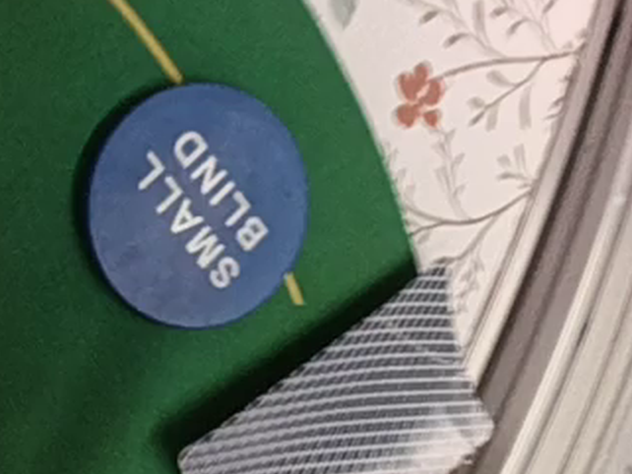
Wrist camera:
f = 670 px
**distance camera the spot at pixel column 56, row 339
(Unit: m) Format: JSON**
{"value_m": 0.115}

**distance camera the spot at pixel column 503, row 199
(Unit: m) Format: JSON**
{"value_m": 0.194}

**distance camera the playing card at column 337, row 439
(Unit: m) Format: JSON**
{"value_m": 0.147}

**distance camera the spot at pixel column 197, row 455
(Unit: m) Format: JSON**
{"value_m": 0.130}

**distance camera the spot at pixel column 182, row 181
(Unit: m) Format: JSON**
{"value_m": 0.124}

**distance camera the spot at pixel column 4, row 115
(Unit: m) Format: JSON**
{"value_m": 0.105}

